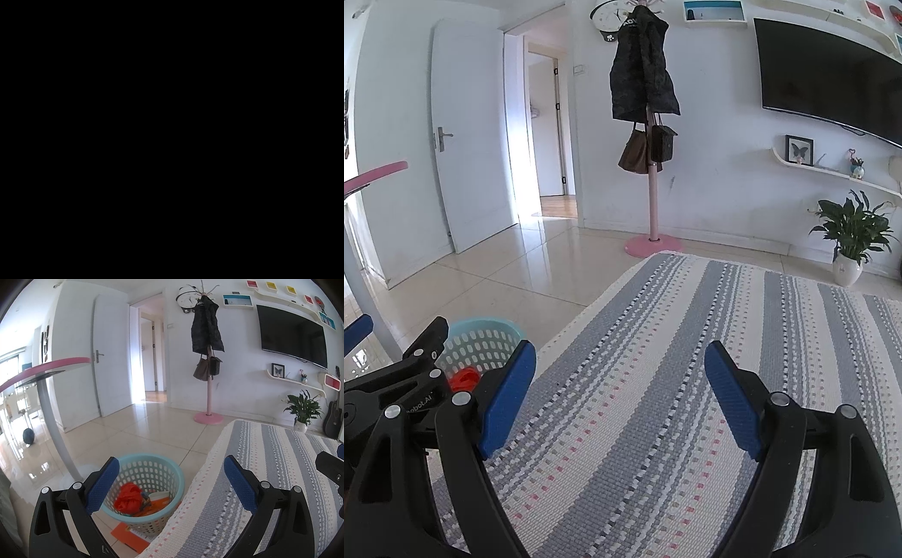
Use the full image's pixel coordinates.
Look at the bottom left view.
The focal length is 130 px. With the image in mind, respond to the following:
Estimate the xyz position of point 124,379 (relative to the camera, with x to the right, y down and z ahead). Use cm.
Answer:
(-84.3, -73.6, 214.8)

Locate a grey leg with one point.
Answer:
(53,425)

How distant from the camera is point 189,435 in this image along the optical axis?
4.257 ft

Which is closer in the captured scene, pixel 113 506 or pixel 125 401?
pixel 113 506

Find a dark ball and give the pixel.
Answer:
[29, 435]

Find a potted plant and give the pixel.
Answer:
(303, 412)

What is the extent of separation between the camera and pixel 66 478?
0.665m

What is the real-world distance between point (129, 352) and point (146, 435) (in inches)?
66.02

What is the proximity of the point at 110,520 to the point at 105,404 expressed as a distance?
1.775 m

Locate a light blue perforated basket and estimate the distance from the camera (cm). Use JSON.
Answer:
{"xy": [148, 461], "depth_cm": 47.8}

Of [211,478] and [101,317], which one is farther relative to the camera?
[101,317]

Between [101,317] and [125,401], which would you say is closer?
[101,317]

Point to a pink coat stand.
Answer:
[207,399]

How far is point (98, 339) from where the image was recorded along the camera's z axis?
1.474 m

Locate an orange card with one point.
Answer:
(127, 535)

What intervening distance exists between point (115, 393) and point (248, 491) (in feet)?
7.402

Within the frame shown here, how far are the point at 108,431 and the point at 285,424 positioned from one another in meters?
2.290

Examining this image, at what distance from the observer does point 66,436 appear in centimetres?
134.5

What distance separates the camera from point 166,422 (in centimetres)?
159.9

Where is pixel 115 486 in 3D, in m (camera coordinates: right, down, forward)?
(-0.211, 0.244, 0.416)

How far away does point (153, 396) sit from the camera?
2.916m

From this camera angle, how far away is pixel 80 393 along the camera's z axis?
1.527 metres

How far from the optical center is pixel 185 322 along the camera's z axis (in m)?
1.476
